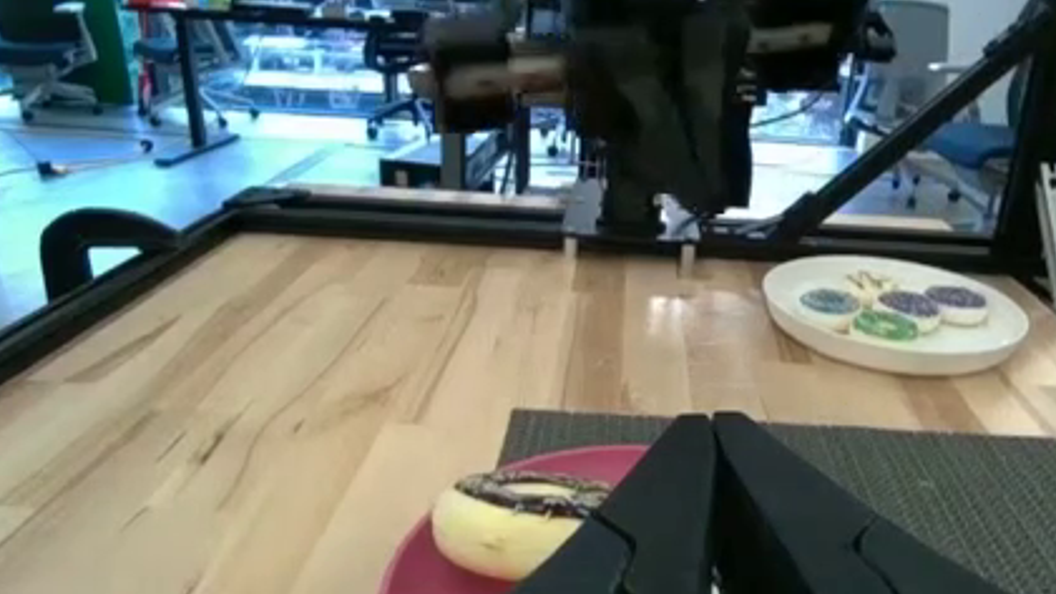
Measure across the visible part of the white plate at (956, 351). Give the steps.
Real size: about 18.6 cm
Edge pixels: (766, 295), (1022, 337)
Size in the image = sqrt((1022 - 766)^2 + (337 - 295)^2) = 259 px
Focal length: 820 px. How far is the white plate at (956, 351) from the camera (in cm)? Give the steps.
Depth = focal length * real size / size in the image = 820 * 18.6 / 259 = 58.9 cm
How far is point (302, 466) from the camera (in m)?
0.41
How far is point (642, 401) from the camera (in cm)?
49.8
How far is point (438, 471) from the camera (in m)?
0.41
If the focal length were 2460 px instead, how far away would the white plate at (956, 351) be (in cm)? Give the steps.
Depth = focal length * real size / size in the image = 2460 * 18.6 / 259 = 176.7 cm
